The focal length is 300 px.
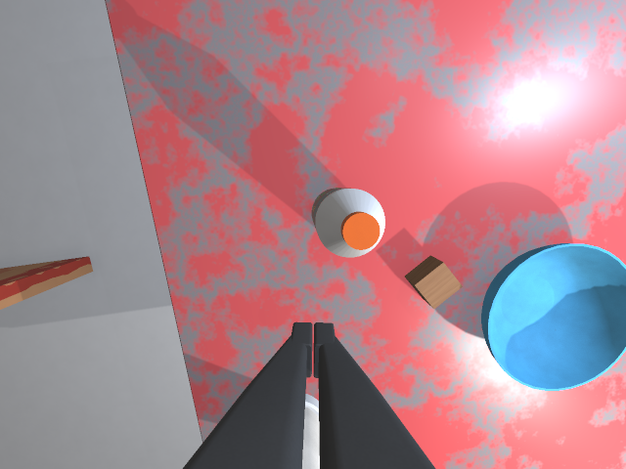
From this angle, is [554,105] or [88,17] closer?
[554,105]

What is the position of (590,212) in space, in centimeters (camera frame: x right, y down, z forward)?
(38.8, -3.1, 42.2)

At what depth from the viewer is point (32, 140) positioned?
38.56 inches

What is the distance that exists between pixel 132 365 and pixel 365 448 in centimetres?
132.5

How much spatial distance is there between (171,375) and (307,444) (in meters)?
0.966

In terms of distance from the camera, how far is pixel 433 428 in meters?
0.467

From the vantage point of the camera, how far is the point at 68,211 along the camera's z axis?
3.347ft

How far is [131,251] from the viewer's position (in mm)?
1051

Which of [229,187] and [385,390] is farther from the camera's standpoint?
[385,390]

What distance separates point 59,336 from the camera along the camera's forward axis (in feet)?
3.571

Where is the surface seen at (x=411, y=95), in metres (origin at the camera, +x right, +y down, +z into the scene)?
(0.126, -0.179, 0.387)

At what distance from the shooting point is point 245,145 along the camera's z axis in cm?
38.8

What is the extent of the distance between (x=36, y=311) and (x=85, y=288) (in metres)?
0.195

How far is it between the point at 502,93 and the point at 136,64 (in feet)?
1.516

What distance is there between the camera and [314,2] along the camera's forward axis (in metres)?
0.365

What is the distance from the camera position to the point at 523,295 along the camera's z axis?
43.4cm

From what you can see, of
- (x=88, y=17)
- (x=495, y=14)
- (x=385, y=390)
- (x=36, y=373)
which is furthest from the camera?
(x=36, y=373)
